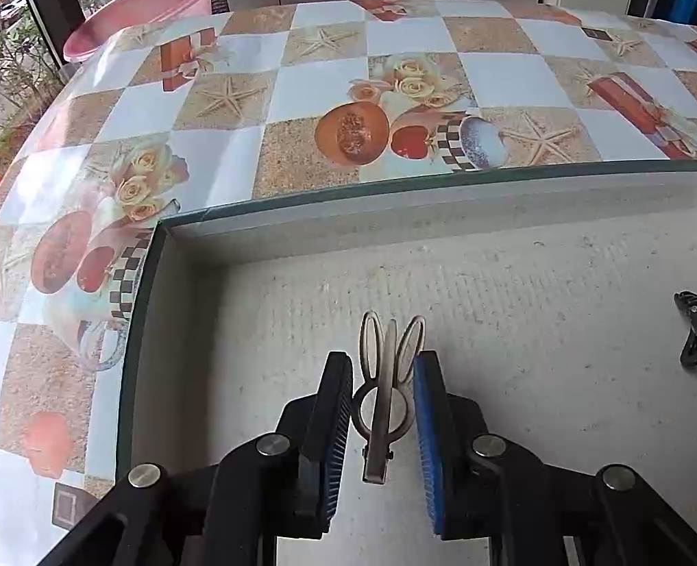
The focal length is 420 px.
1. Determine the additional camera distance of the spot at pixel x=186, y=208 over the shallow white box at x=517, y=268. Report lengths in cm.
By about 4.0 cm.
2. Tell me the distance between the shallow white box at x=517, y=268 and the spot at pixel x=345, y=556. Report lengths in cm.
Around 12.8 cm.
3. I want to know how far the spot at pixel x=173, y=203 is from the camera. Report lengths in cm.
It's about 20.6 cm away.
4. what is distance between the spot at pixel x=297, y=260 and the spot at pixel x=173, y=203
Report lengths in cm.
I get 8.2 cm.
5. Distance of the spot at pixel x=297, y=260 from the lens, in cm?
It's 17.7 cm away.
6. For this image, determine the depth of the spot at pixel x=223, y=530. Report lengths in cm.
Around 6.0 cm.
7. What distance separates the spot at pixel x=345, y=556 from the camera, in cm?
Looks like 11.8 cm.
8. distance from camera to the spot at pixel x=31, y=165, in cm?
About 23.4 cm.
